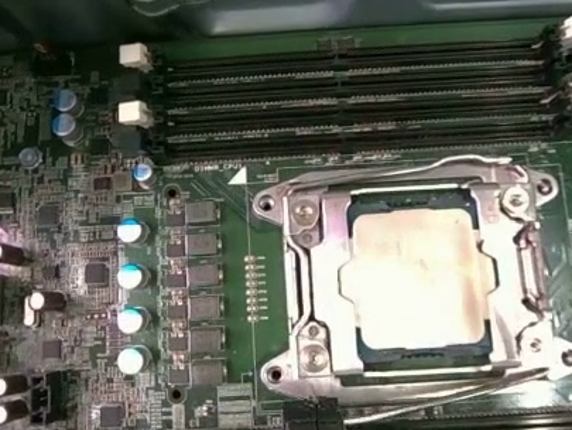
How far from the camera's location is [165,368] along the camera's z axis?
0.180 m

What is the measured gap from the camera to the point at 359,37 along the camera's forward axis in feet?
0.655

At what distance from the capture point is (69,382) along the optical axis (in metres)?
0.180

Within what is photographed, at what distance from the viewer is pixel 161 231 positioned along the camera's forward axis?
7.40 inches

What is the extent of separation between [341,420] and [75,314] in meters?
0.095

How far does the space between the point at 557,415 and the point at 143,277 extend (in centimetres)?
13.7

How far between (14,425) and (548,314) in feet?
0.565

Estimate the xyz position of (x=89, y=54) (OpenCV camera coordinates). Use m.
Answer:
(-0.071, -0.058, 0.201)

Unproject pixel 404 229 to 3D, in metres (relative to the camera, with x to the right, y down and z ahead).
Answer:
(0.038, 0.005, 0.180)

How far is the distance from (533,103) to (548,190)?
0.030 meters

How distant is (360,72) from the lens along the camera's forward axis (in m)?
0.196

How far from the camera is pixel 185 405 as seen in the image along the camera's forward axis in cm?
17.9

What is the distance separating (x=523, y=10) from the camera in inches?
7.76

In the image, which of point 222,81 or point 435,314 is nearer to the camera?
point 435,314

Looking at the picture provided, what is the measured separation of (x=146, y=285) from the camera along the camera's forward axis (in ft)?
0.603

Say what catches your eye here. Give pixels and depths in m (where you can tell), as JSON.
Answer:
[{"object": "metal bracket", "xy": [310, 246], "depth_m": 0.184}, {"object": "cpu", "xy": [415, 279], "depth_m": 0.177}, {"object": "thin wire lever", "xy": [403, 410]}, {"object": "small capacitors", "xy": [129, 273], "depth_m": 0.178}]
